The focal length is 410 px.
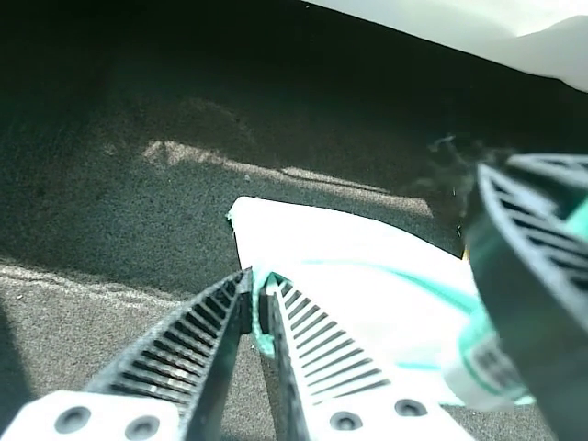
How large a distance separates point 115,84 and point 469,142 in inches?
9.99

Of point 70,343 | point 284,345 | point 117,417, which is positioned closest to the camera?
point 117,417

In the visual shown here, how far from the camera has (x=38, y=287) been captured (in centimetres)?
25.2

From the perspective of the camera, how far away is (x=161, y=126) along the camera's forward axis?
0.920ft

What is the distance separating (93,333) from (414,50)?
0.973 ft

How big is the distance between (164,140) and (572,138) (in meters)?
0.30

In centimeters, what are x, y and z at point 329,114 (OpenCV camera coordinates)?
(2.6, -8.5, 29.7)

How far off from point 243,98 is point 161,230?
10.8 centimetres

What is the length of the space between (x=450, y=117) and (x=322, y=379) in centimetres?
27.0

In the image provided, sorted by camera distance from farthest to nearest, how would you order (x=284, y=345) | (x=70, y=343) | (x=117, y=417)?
1. (x=70, y=343)
2. (x=284, y=345)
3. (x=117, y=417)

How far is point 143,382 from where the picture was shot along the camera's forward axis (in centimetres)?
8.6

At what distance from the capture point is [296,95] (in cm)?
29.7

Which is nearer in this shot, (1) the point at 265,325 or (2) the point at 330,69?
(1) the point at 265,325

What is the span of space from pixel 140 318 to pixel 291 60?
206 millimetres

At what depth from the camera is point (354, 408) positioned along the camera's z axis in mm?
77

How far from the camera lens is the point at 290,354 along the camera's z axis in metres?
0.10

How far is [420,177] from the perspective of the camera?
11.64 inches

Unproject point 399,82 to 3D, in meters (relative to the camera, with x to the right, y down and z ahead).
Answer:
(0.078, -0.111, 0.309)

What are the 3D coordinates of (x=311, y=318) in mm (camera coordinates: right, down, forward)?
(5, 24, 115)

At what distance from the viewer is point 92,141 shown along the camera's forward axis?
27.2 cm

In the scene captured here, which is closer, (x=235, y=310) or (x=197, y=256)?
(x=235, y=310)

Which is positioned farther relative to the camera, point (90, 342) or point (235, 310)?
point (90, 342)

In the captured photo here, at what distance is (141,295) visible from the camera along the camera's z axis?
0.846 ft
